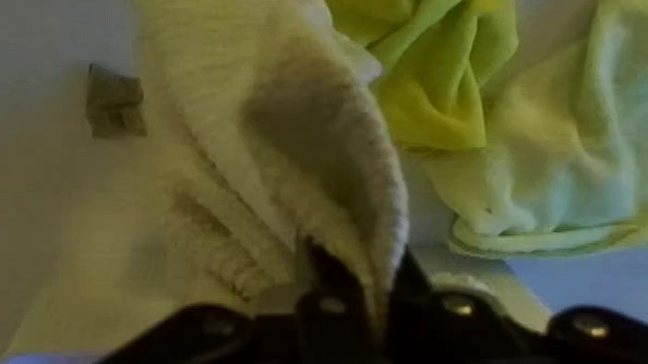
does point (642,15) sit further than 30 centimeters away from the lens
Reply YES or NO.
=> YES
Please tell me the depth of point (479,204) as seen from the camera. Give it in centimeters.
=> about 58.8 centimeters
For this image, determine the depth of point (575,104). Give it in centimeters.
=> about 60.0 centimeters
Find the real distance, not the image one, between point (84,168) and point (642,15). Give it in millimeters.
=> about 416 millimeters
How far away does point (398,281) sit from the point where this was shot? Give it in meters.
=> about 0.144 meters
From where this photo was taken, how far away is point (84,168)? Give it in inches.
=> about 23.7 inches
